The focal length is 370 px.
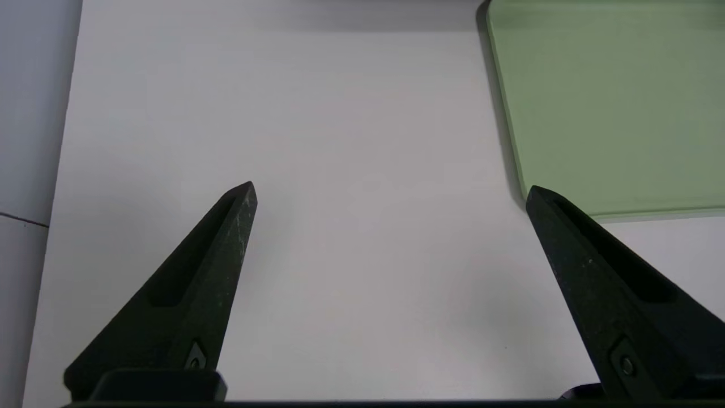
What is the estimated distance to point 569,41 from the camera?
1.341ft

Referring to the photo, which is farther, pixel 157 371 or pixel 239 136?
pixel 239 136

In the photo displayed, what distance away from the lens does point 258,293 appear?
0.31 metres

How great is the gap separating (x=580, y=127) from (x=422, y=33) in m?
0.20

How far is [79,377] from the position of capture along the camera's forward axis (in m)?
0.06

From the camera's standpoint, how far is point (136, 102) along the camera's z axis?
13.43 inches

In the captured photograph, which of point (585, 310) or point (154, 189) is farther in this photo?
point (154, 189)

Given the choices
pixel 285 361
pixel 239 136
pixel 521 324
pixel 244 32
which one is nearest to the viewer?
pixel 285 361

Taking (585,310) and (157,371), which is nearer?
(157,371)

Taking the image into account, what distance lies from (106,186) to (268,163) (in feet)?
0.46

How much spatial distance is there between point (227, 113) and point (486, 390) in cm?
33.8

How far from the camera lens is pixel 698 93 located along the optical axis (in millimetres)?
406

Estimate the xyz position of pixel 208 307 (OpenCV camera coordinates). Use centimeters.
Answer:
(-3.5, 2.3, 8.2)

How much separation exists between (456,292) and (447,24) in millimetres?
288

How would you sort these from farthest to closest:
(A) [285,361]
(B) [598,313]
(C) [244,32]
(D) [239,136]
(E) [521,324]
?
(C) [244,32] > (D) [239,136] > (E) [521,324] > (A) [285,361] > (B) [598,313]

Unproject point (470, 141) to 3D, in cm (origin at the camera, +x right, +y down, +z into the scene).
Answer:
(10.8, -6.4, 36.4)

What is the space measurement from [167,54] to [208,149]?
11.3cm

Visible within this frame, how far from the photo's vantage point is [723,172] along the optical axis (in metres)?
0.38

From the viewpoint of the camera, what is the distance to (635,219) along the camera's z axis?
0.36m

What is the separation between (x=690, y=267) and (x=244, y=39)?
49.5 cm

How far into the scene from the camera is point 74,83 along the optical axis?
340mm

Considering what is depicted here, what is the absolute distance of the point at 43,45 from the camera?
0.33m

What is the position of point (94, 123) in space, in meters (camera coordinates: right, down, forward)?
(-0.246, -0.076, 0.332)
